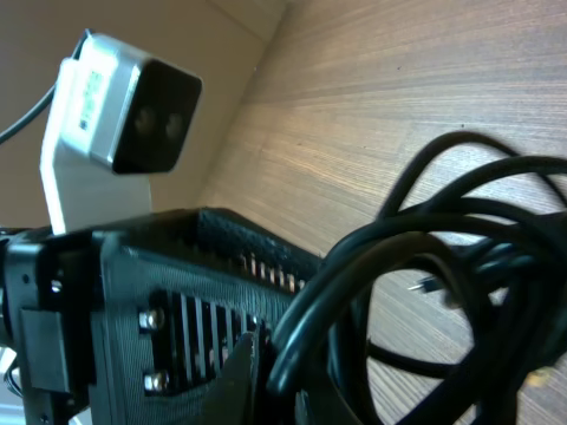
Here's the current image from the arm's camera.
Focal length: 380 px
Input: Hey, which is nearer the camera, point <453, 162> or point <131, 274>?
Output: point <131, 274>
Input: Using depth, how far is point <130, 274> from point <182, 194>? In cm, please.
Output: 89.2
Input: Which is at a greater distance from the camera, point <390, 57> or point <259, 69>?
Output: point <259, 69>
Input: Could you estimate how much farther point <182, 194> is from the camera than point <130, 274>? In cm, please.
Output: 86.4
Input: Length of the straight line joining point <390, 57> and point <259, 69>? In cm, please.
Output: 49.9
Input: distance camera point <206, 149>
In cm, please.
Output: 97.6
